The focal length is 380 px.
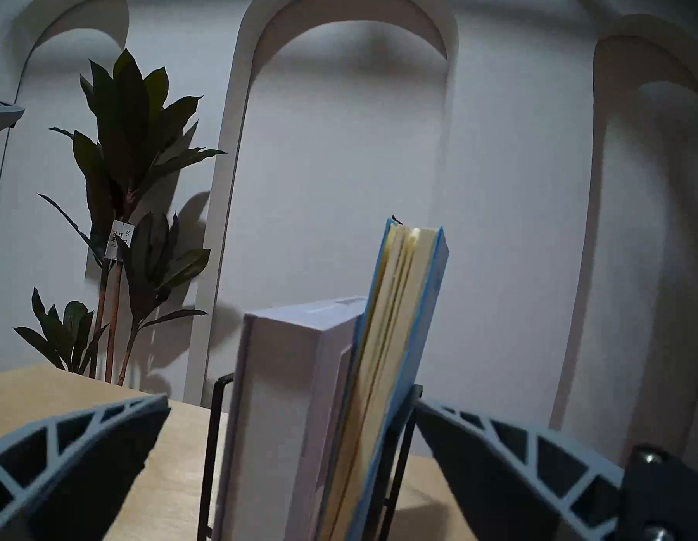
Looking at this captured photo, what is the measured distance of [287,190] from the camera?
4.930 feet

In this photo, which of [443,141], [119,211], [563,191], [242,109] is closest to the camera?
[119,211]

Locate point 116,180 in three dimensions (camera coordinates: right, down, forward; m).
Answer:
(-0.723, -0.293, 1.091)

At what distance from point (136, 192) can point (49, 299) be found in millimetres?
861

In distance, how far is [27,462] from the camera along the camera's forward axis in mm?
60

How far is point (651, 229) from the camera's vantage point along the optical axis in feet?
4.77

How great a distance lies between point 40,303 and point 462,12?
1.75m

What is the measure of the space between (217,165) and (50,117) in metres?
1.02

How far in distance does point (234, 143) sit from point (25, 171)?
1116mm

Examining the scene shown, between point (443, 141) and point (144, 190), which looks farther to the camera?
point (443, 141)

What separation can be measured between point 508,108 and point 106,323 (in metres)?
1.58

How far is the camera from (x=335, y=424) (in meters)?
0.18

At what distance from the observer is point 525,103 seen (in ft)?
4.25

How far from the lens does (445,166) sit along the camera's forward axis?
51.26 inches

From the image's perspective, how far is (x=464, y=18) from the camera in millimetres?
1314

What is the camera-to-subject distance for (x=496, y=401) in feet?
4.16

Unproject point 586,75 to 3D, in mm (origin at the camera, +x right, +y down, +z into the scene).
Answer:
(853, -690, 1291)

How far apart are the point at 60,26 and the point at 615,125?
8.544 feet

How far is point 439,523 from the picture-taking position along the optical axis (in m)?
0.34

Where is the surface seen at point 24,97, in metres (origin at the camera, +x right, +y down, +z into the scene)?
(-1.616, -0.915, 1.555)

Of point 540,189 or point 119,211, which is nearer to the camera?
point 119,211

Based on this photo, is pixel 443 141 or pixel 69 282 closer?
pixel 443 141

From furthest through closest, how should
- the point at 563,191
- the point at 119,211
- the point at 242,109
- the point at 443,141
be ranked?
the point at 242,109 > the point at 443,141 > the point at 563,191 > the point at 119,211
